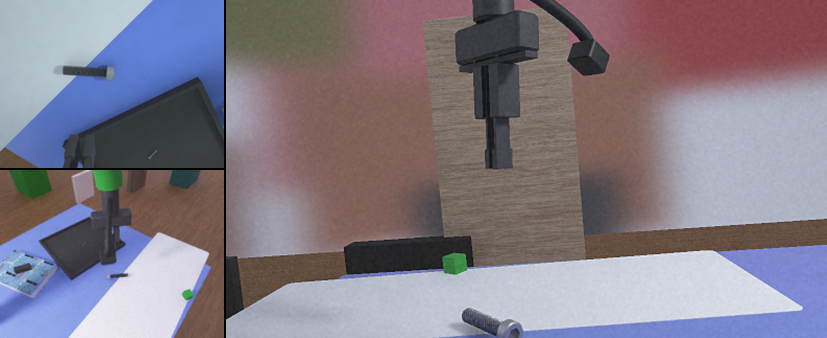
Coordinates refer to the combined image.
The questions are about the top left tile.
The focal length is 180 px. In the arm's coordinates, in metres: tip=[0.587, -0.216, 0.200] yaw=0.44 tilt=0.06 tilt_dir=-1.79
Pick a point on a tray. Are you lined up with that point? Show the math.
Tray: at (162, 131)
Spot straight below the gripper: (102, 60)
Offset right in the picture ≈ 0.122 m
Offset up in the picture ≈ -0.148 m
Picture right, in the arm's axes = (cos(yaw), sin(yaw)) = (cos(0.44), sin(0.44)) = (0.905, 0.426)
Picture up, in the arm's axes = (-sin(yaw), cos(yaw)) = (-0.426, 0.905)
Move = offset right × picture right + offset up × picture up = 0.122 × (0.905, 0.426) + (-0.148) × (-0.426, 0.905) = (0.173, -0.082) m
Target = tip + move = (0.587, -0.216) + (0.173, -0.082) = (0.760, -0.298) m
Distance to move = √(0.173² + (-0.082)²) = 0.191 m
Lined up (within 0.02 m)? 0.191 ≥ 0.02, so no
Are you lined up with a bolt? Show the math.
Bolt: at (90, 71)
Spot straight below the gripper: (102, 60)
Offset right in the picture ≈ -0.017 m
Offset up in the picture ≈ -0.012 m
Picture right, in the arm's axes = (cos(yaw), sin(yaw)) = (cos(0.44), sin(0.44)) = (0.905, 0.426)
Picture up, in the arm's axes = (-sin(yaw), cos(yaw)) = (-0.426, 0.905)
Move = offset right × picture right + offset up × picture up = -0.017 × (0.905, 0.426) + (-0.012) × (-0.426, 0.905) = (-0.010, -0.018) m
Target = tip + move = (0.587, -0.216) + (-0.010, -0.018) = (0.577, -0.234) m
Distance to move = √((-0.010)² + (-0.018)²) = 0.021 m
Lined up (within 0.02 m)? 0.021 ≥ 0.02, so no
